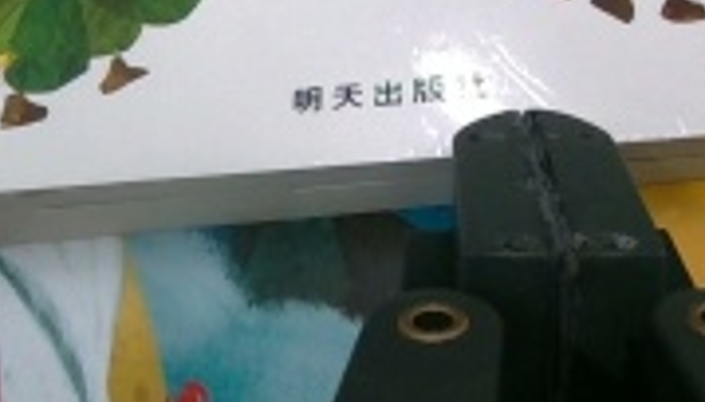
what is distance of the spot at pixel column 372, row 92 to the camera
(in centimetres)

9.9 cm, roughly.

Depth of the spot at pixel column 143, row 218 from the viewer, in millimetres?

Looks like 119 mm.

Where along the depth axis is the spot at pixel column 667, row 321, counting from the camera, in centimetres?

It's 6.6 cm away.

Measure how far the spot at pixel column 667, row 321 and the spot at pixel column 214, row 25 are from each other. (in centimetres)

Straight line: 6.8 cm.

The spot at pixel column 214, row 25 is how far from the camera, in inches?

Approximately 4.3 in.

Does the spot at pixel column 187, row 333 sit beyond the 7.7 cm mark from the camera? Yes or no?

yes

